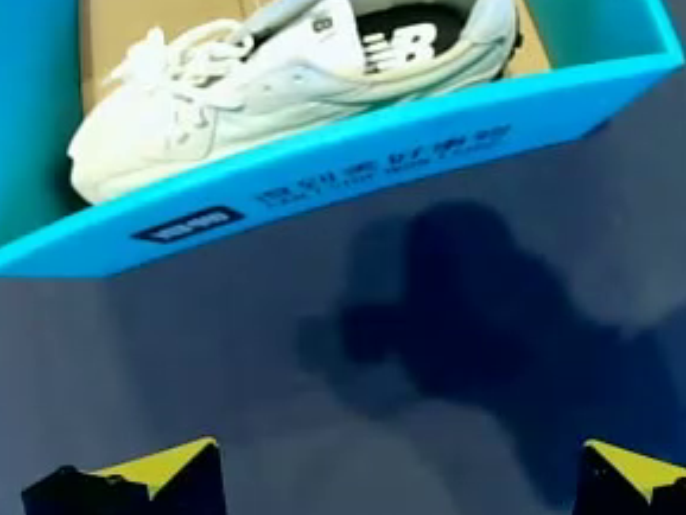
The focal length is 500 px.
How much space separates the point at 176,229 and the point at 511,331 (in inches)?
8.83

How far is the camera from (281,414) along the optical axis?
33.4cm

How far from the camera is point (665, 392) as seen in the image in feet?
1.025

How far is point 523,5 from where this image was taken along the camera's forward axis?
330 mm

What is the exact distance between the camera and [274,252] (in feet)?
1.109

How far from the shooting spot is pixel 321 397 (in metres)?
0.332

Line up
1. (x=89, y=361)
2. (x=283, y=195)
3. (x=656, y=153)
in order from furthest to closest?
(x=89, y=361) → (x=656, y=153) → (x=283, y=195)

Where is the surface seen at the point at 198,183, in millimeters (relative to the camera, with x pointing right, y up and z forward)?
(-61, 30, 201)

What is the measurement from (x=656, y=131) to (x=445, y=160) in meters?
0.185

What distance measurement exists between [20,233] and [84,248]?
0.057 metres

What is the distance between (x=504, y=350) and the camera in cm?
32.4

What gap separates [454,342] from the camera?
327mm

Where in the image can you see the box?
[324, 193]

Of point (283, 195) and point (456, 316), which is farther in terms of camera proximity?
point (456, 316)

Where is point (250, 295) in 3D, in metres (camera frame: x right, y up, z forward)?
(-0.064, -0.026, 0.338)

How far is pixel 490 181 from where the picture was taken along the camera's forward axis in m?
0.329

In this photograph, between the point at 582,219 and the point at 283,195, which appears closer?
the point at 283,195

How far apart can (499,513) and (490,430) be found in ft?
0.224
